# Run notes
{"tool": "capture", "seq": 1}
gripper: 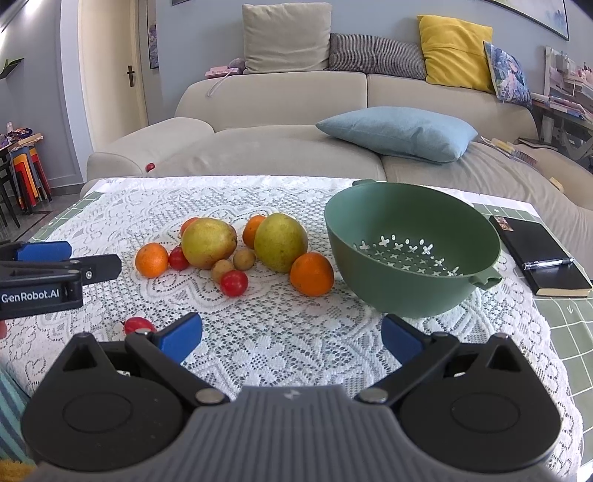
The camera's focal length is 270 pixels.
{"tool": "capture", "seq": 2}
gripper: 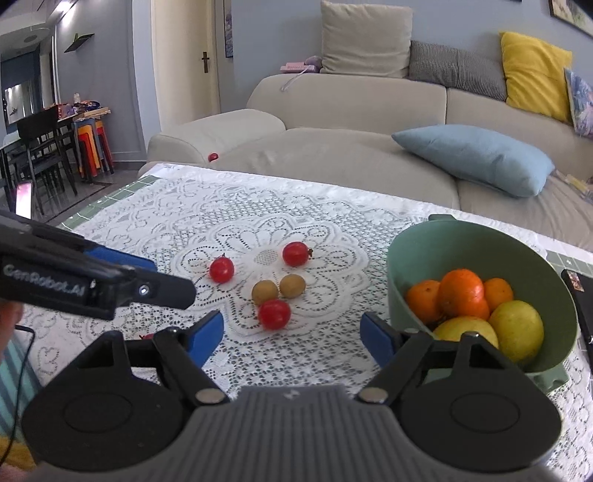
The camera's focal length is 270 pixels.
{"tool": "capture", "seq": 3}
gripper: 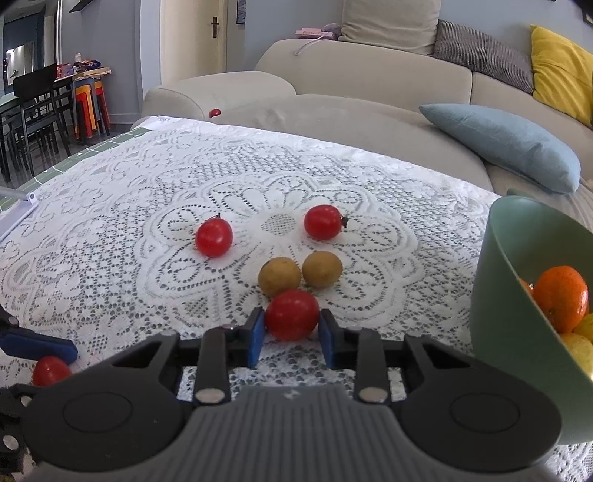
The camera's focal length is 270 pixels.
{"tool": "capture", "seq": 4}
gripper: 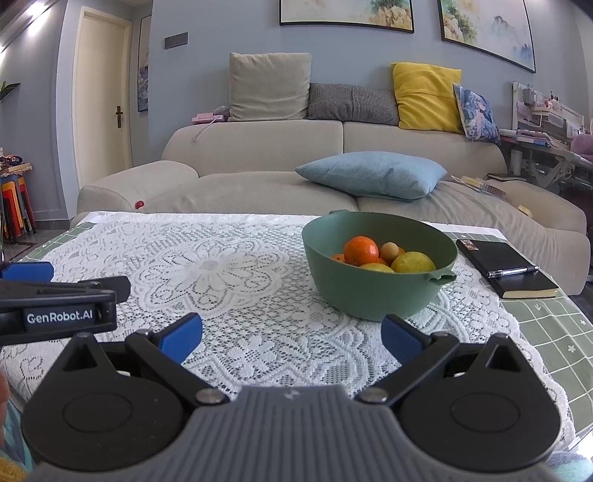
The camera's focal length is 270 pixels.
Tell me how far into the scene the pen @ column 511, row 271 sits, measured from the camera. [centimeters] 36.6
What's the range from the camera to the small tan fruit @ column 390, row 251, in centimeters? 35.8
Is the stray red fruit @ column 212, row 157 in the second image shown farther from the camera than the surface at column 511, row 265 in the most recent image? yes
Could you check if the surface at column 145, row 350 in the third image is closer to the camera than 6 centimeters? no
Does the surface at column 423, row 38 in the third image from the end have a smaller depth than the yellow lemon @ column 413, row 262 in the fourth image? no
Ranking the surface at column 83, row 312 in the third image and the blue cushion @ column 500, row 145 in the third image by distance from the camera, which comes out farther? blue cushion @ column 500, row 145 in the third image
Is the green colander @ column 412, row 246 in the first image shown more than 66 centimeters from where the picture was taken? no
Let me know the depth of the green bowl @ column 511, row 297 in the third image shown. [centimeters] 9.5
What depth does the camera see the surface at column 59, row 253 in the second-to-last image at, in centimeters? 20.8
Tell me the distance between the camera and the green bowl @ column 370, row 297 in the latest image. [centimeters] 27.6
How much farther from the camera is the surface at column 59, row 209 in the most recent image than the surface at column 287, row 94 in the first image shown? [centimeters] 65.3
